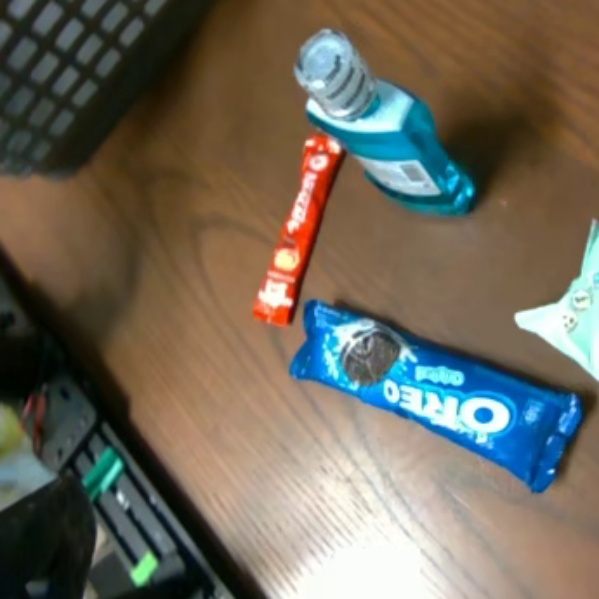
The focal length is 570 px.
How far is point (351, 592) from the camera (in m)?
0.379
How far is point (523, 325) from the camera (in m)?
0.351
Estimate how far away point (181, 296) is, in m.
0.490
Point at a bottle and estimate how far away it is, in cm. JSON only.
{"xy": [362, 108], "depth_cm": 28.4}
